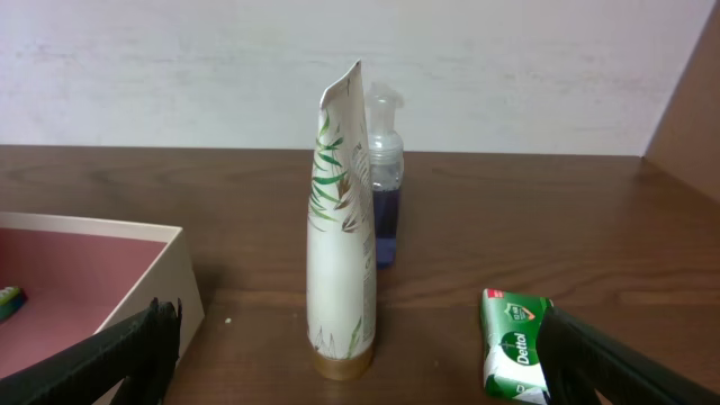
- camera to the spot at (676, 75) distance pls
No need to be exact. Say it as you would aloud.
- fifty-seven centimetres
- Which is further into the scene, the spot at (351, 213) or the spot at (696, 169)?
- the spot at (696, 169)
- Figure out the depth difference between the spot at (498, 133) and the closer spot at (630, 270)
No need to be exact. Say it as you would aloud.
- twenty-three centimetres
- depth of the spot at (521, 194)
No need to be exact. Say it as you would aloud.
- fifty-one centimetres
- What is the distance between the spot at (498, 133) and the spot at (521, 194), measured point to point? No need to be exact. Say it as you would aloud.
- fourteen centimetres
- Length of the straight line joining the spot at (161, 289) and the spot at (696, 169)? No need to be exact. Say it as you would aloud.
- seventy-three centimetres
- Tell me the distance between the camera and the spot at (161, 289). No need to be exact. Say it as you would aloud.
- twenty-five centimetres
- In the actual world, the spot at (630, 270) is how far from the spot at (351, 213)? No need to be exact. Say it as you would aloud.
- thirty-five centimetres
